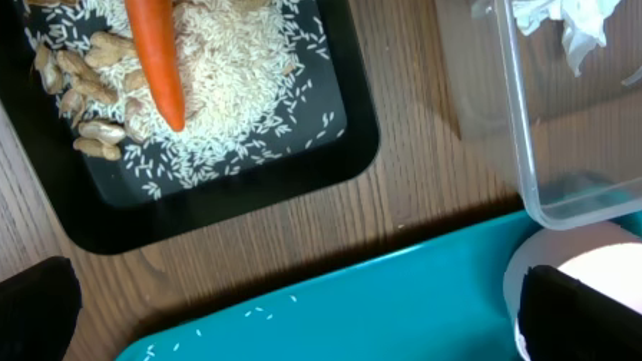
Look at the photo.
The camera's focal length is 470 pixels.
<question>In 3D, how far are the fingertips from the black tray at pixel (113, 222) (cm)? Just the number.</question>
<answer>23.0</answer>
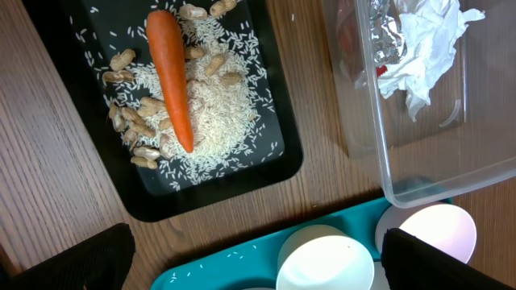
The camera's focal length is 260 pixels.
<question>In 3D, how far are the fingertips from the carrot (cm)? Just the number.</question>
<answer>20.5</answer>
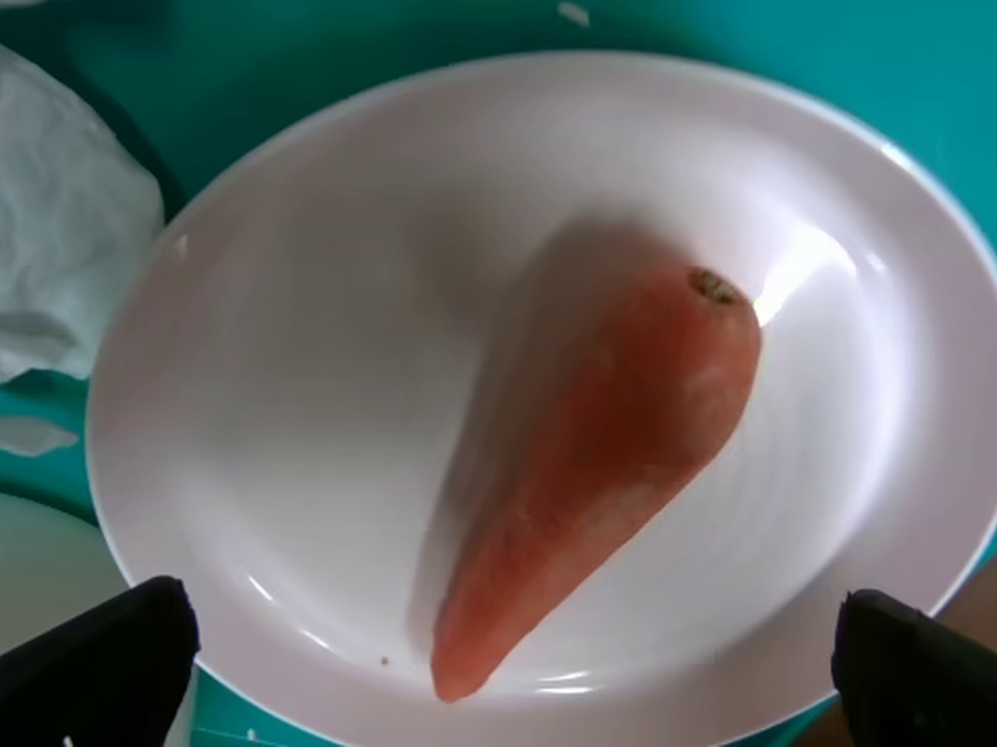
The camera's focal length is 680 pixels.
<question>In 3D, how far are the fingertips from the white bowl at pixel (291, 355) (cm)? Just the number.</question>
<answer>7.3</answer>
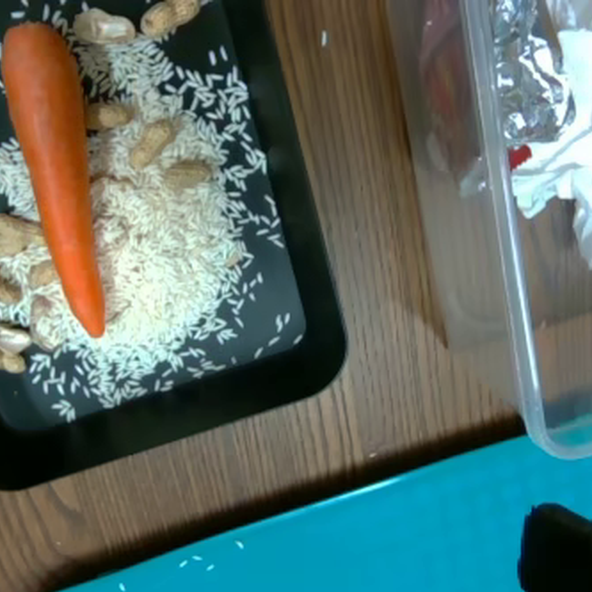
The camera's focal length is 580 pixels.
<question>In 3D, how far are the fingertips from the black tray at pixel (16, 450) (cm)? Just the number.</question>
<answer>23.0</answer>
